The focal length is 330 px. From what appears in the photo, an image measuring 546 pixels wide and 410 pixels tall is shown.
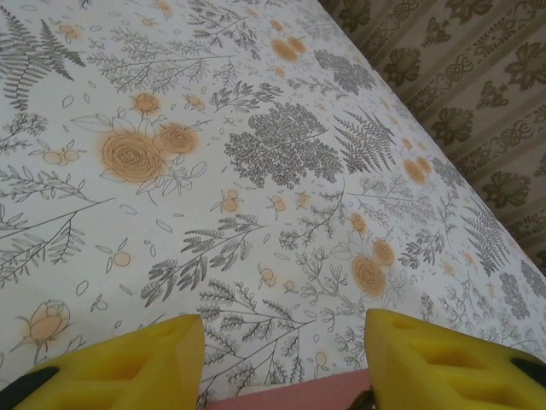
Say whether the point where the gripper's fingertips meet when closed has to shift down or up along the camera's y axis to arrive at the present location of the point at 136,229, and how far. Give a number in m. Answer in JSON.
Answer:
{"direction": "up", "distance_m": 0.019}

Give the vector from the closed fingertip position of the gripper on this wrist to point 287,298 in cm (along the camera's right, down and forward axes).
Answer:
(0.6, 3.3, 14.9)

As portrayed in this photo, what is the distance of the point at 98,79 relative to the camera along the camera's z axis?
252mm

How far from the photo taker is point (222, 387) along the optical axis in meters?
0.189

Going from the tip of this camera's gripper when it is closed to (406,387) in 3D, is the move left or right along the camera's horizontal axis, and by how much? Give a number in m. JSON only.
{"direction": "right", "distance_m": 0.024}

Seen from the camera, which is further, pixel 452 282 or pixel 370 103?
pixel 370 103

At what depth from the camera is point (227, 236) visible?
243 millimetres

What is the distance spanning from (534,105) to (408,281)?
1.266ft

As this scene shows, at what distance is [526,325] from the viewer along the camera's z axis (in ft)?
1.327

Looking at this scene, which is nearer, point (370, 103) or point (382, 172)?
point (382, 172)

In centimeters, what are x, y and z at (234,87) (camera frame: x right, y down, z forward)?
(-4.2, -12.0, 33.7)

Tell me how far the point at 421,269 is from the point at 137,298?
283mm

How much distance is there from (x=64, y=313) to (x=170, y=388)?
0.131 m

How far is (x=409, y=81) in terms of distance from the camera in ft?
1.979

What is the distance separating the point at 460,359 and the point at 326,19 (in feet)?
2.042

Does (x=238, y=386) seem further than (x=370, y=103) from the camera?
No

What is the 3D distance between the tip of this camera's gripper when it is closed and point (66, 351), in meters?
0.128

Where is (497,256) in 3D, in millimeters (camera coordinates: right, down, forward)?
(311, 71, 461)

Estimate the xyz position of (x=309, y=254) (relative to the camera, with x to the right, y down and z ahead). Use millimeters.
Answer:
(28, 40, 276)

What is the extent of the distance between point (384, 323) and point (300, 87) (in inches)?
14.57

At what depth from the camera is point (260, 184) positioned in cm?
28.7

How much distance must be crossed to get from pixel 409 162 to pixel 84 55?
0.397 m

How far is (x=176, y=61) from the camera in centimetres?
31.1

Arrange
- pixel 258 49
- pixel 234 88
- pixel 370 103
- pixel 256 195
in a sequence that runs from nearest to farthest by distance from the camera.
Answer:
pixel 256 195 → pixel 234 88 → pixel 258 49 → pixel 370 103

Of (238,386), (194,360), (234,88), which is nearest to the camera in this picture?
(194,360)

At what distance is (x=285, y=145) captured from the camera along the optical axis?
33.3 cm

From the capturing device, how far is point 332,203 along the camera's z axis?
32.5cm
